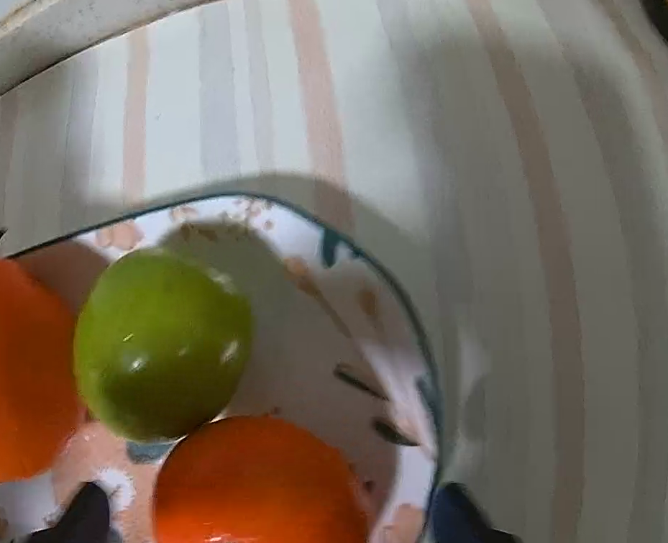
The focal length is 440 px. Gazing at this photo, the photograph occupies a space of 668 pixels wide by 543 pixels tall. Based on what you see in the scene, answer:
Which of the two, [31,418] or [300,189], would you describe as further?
[300,189]

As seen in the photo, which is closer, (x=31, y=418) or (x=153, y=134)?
(x=31, y=418)

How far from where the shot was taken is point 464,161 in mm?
162

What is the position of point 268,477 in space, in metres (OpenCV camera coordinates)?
(-0.014, 0.046, 0.091)

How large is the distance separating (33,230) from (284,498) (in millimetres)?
182

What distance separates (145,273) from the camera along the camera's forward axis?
10.8 centimetres

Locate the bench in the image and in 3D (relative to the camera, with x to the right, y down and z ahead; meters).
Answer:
(524, 166), at (0.074, -0.043, 0.159)

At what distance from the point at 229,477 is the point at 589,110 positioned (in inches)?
7.60

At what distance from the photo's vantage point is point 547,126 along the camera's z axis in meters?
0.160

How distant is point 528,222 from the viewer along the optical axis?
155 millimetres

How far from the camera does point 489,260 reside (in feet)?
0.505

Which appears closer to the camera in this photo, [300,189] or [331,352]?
[331,352]

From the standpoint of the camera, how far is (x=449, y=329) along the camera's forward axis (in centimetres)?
15.1

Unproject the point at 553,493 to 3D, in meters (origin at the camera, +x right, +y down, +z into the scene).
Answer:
(0.085, 0.076, 0.135)

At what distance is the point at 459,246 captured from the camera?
0.513ft

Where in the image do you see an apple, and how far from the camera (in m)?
[161, 342], 0.103 m

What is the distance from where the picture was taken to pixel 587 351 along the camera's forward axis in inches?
5.65

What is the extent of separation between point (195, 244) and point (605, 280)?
0.150 metres

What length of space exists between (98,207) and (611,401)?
22.6 centimetres
